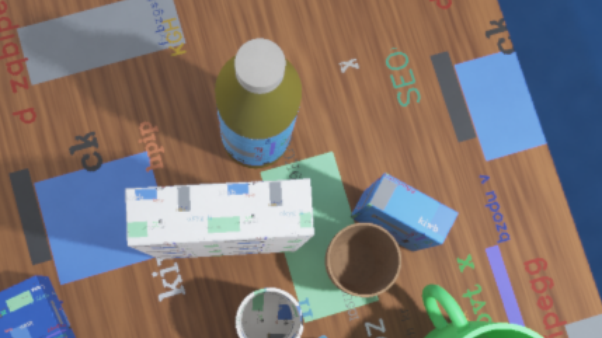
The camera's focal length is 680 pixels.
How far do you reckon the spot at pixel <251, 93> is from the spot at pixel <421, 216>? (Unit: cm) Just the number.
16.1
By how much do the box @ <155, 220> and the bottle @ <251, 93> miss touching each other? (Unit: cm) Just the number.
3.8
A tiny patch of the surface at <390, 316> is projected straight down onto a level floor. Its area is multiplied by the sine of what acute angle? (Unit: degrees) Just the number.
90
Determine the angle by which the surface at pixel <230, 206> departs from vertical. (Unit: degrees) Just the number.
90
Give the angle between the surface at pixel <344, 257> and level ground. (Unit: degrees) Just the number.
0
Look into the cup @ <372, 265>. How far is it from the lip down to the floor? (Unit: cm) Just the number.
5.3
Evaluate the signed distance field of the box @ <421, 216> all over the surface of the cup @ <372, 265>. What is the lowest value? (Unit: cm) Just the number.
0.5
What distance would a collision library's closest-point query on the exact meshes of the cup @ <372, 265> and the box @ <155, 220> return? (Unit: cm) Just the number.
2.2
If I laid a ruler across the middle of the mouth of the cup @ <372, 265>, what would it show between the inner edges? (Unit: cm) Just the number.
5.4
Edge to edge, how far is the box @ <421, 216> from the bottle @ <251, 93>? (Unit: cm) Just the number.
7.6
